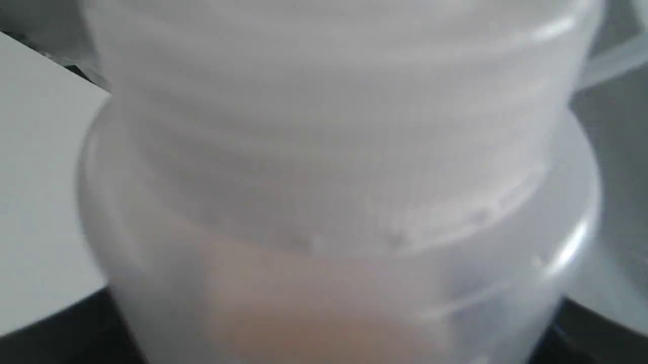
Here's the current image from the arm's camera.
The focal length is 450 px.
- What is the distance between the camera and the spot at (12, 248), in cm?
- 47.2 centimeters
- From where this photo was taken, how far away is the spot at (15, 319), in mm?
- 417 millimeters
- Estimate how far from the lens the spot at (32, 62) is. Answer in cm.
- 74.1 centimeters
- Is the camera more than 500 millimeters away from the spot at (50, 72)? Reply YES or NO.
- YES
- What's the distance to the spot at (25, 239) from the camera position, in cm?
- 48.4 centimeters
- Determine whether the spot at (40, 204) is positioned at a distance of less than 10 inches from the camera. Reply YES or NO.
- NO
